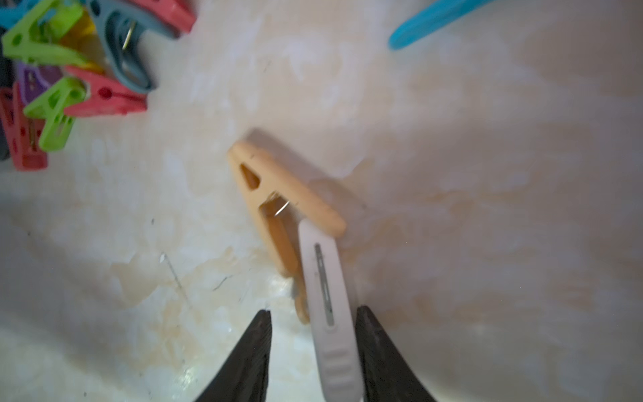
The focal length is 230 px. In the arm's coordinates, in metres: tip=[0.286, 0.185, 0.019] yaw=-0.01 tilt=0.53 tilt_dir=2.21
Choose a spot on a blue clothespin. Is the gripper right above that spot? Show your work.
Blue clothespin: at (121, 21)
Going straight down, the gripper lands at: (317, 325)
Error right in the image: about -0.107 m
Error up in the image: about 0.134 m
Image right, in the arm's axes = (cos(yaw), sin(yaw)) = (cos(-0.01), sin(-0.01)) = (1.000, -0.010)
Image up, in the arm's axes = (-sin(yaw), cos(yaw)) = (0.010, 1.000)
Move = error right * image right + error up * image up = -0.107 * (1.000, -0.010) + 0.134 * (0.010, 1.000) = (-0.106, 0.135) m
Target = tip + move = (0.286, 0.185) + (-0.106, 0.135) = (0.180, 0.320) m
Distance to move = sqrt((-0.106)^2 + 0.135^2) = 0.172 m
Lined up (within 0.02 m)? 0.172 >= 0.02, so no
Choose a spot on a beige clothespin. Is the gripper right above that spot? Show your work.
Beige clothespin: at (264, 180)
Going straight down, the gripper lands at: (317, 325)
Error right in the image: about -0.023 m
Error up in the image: about 0.057 m
Image right, in the arm's axes = (cos(yaw), sin(yaw)) = (cos(-0.01), sin(-0.01)) = (1.000, -0.010)
Image up, in the arm's axes = (-sin(yaw), cos(yaw)) = (0.010, 1.000)
Move = error right * image right + error up * image up = -0.023 * (1.000, -0.010) + 0.057 * (0.010, 1.000) = (-0.022, 0.057) m
Target = tip + move = (0.286, 0.185) + (-0.022, 0.057) = (0.264, 0.242) m
Distance to move = sqrt((-0.022)^2 + 0.057^2) = 0.061 m
Lined up (within 0.02 m)? 0.061 >= 0.02, so no
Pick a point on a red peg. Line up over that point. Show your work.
Red peg: at (112, 99)
Going straight down, the gripper lands at: (317, 325)
Error right in the image: about -0.118 m
Error up in the image: about 0.098 m
Image right, in the arm's axes = (cos(yaw), sin(yaw)) = (cos(-0.01), sin(-0.01)) = (1.000, -0.010)
Image up, in the arm's axes = (-sin(yaw), cos(yaw)) = (0.010, 1.000)
Move = error right * image right + error up * image up = -0.118 * (1.000, -0.010) + 0.098 * (0.010, 1.000) = (-0.117, 0.099) m
Target = tip + move = (0.286, 0.185) + (-0.117, 0.099) = (0.169, 0.284) m
Distance to move = sqrt((-0.117)^2 + 0.099^2) = 0.153 m
Lined up before the move (within 0.02 m)? 0.153 >= 0.02, so no
